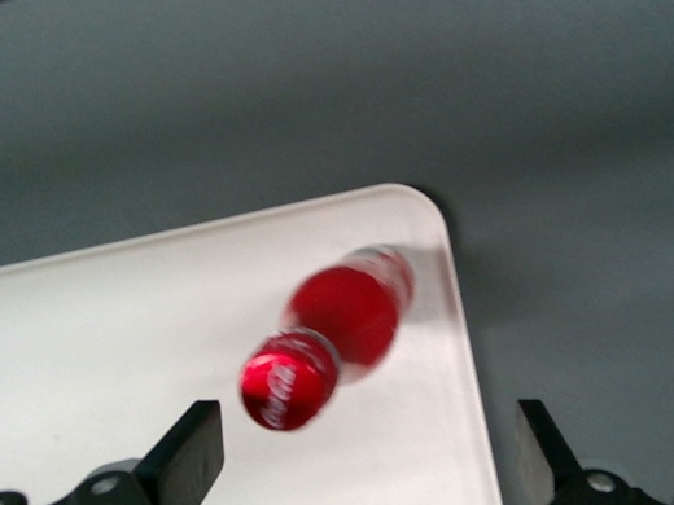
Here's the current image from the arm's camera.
(1) What is the distance between the camera and the bottle at (344, 312) in centimeters?
Solution: 20.0
(2) Say which is more distant from the camera: the tray at (99, 342) or the cap at (289, 377).
Solution: tray
(3) Can you estimate how wide the cap at (289, 377) actually is in centimeters?
Solution: 3.4
